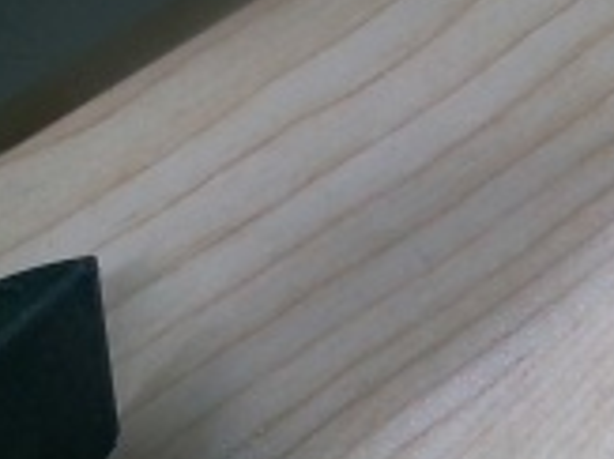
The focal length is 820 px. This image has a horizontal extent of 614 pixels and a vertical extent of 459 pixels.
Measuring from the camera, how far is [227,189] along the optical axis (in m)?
0.102

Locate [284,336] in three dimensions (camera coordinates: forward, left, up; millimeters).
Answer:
(92, 2, -12)

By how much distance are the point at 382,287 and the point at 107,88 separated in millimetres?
46

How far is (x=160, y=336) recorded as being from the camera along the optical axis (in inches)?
3.67

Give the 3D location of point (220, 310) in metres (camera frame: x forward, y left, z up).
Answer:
(0.094, 0.010, -0.009)

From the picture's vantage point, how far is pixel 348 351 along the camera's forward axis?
91 millimetres

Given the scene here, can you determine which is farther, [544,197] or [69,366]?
[544,197]

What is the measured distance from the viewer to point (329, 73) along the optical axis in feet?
0.360

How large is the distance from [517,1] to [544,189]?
3.1 cm

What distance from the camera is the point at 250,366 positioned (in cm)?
9.1

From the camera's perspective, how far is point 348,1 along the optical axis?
0.116 meters

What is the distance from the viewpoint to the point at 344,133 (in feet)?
0.345

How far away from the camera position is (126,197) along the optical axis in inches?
4.04

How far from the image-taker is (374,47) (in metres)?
0.111

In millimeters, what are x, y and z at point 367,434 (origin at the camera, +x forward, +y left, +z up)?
(86, -7, -22)

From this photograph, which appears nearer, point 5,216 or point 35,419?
point 35,419

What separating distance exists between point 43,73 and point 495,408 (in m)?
0.063

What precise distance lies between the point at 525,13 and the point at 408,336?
5.1cm
